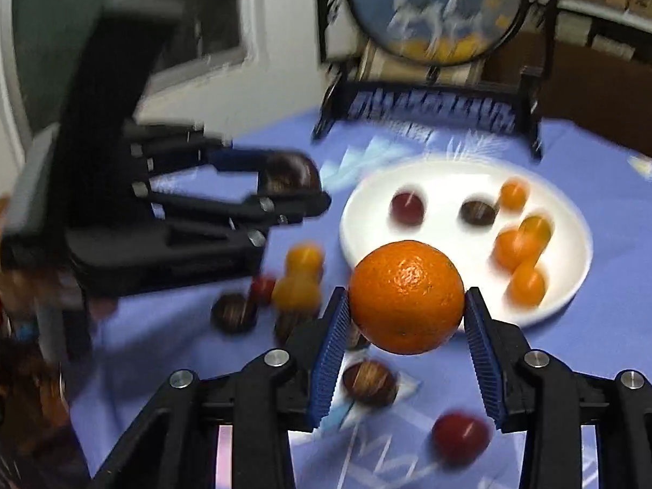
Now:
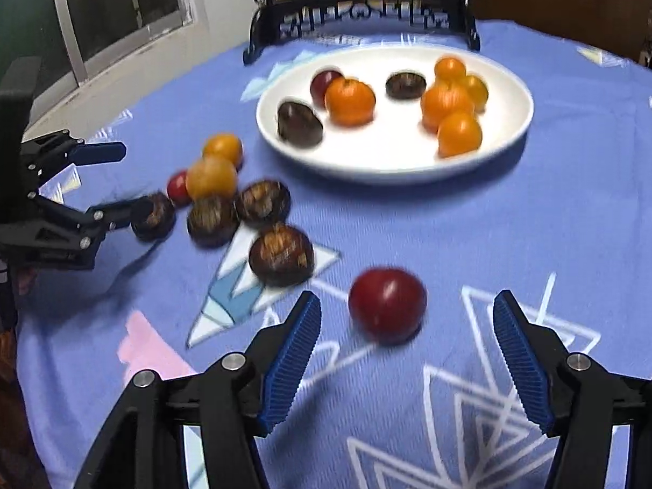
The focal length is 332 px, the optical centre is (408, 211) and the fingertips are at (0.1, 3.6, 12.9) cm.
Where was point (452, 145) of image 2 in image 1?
[520, 296]
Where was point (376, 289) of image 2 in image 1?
[457, 430]
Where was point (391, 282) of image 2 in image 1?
[469, 426]
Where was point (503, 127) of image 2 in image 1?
[564, 276]
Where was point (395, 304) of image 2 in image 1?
[468, 440]
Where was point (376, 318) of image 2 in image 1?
[452, 447]
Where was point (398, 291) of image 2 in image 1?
[472, 432]
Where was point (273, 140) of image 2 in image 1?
[356, 258]
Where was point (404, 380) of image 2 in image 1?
out of view
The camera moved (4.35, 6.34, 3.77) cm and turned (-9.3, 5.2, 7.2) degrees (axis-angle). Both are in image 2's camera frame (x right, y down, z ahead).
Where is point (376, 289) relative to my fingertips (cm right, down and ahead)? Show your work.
Same point in image 1: (457, 430)
Lens distortion: too large to triangulate
Depth by eye ≈ 14.9 cm
Right of the camera = (x - centre x) * depth / focal length = (376 - 408) * 14.9 / 332 = -1.4 cm
Down from the camera = (y - centre y) * depth / focal length = (289 - 211) * 14.9 / 332 = 3.5 cm
Offset = (right, down, depth) - fingertips = (-1.4, 3.5, 14.9) - (0.1, 3.6, 12.9) = (-1.5, -0.1, 2.0) cm
Between the fingers? no
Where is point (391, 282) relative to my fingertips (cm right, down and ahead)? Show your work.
Same point in image 1: (469, 426)
Lens distortion: too large to triangulate
Depth by eye ≈ 15.0 cm
Right of the camera = (x - centre x) * depth / focal length = (391 - 408) * 15.0 / 332 = -0.8 cm
Down from the camera = (y - centre y) * depth / focal length = (282 - 211) * 15.0 / 332 = 3.2 cm
Offset = (right, down, depth) - fingertips = (-0.8, 3.2, 15.0) - (0.1, 3.6, 12.9) = (-0.9, -0.4, 2.1) cm
Between the fingers? no
